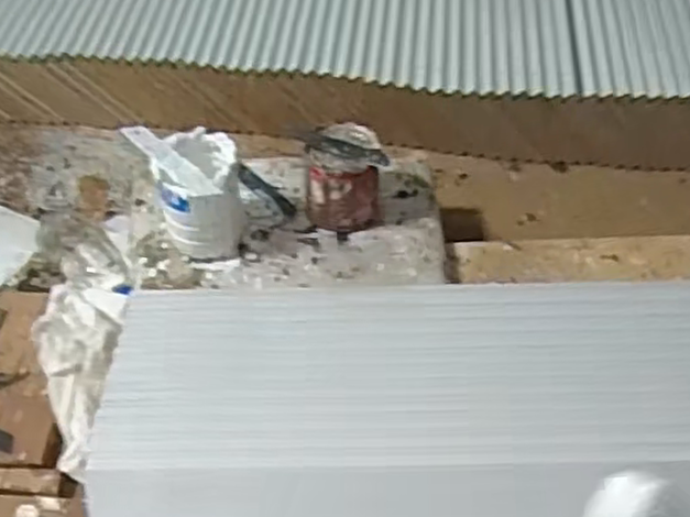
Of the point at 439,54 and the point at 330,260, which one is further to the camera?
the point at 439,54

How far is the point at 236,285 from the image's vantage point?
0.674 meters

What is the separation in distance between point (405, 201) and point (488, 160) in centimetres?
24.9

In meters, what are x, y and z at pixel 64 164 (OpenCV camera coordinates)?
(-0.334, -0.112, 0.945)

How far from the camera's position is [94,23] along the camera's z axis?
3.193 feet

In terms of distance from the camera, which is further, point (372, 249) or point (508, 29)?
point (508, 29)

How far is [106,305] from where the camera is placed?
71.1 cm

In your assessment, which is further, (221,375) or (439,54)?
(439,54)

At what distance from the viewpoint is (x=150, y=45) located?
91.8 cm

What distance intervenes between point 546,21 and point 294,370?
1.953ft

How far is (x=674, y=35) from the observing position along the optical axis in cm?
92.9

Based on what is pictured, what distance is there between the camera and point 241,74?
892 mm

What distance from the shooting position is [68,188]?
0.920m

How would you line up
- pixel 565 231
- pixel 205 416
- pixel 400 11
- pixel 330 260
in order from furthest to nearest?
pixel 400 11 > pixel 565 231 > pixel 330 260 > pixel 205 416

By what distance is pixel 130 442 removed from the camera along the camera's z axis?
21.19 inches

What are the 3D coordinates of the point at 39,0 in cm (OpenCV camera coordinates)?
(-39.5, -33.3, 102.4)

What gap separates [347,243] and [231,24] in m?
0.380

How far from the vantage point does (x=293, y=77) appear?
89.0 cm

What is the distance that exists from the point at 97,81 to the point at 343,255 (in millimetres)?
432

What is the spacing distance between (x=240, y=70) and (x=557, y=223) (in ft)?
1.282

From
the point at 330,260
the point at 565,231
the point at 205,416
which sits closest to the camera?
the point at 205,416

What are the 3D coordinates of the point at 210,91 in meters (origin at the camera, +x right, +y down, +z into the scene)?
(-0.156, -0.194, 0.923)

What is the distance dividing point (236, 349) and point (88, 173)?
455 millimetres
